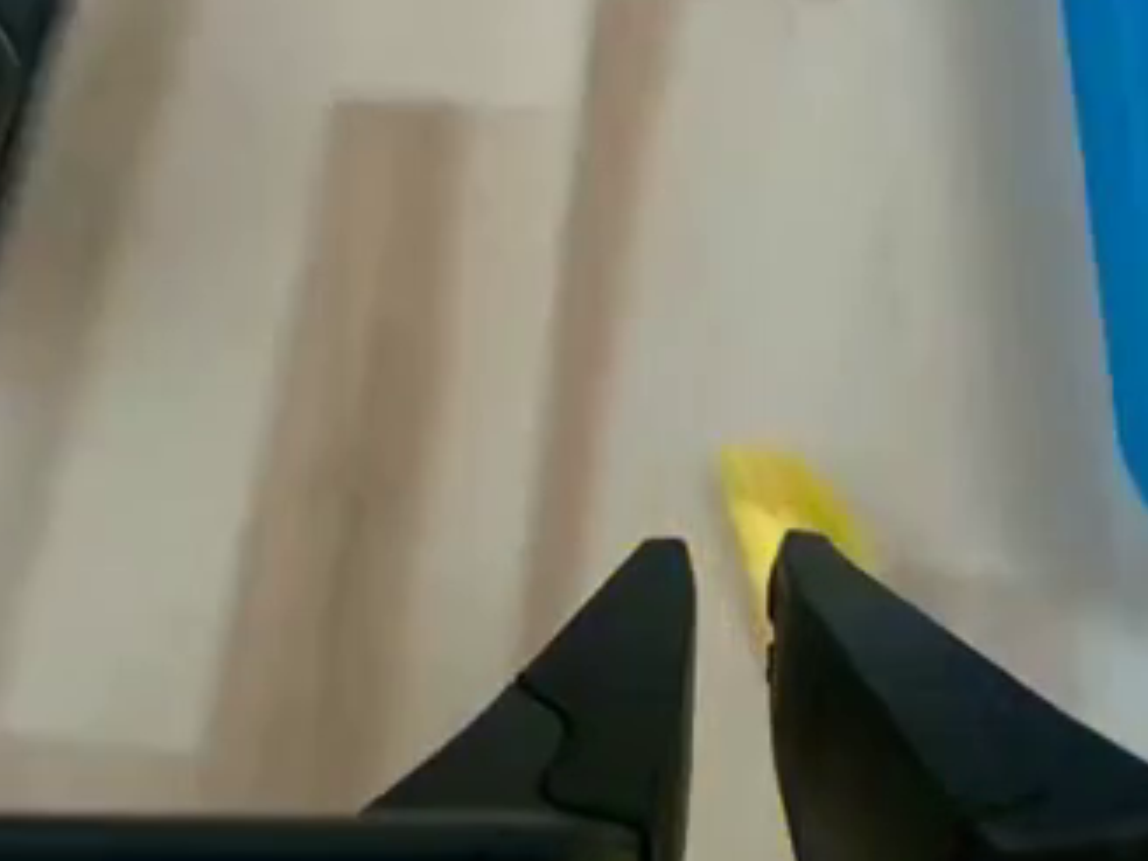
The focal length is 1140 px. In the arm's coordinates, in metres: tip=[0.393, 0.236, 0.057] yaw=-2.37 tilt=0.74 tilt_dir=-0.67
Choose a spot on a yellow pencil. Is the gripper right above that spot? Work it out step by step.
Yellow pencil: pixel (778, 498)
Spot straight below the gripper: (732, 669)
Error right in the image ≈ 0.007 m
Error up in the image ≈ 0.023 m
Image right, in the arm's axes = (cos(yaw), sin(yaw)) = (cos(-2.37), sin(-2.37)) = (-0.717, -0.697)
Image up, in the arm's axes = (-sin(yaw), cos(yaw)) = (0.697, -0.717)
Move = error right × image right + error up × image up = 0.007 × (-0.717, -0.697) + 0.023 × (0.697, -0.717) = (0.011, -0.021) m
Goal = tip + move = (0.393, 0.236) + (0.011, -0.021) = (0.404, 0.215) m
Length of the move = √(0.011² + (-0.021)²) = 0.024 m
Lined up (within 0.02 m)? 0.024 ≥ 0.02, so no
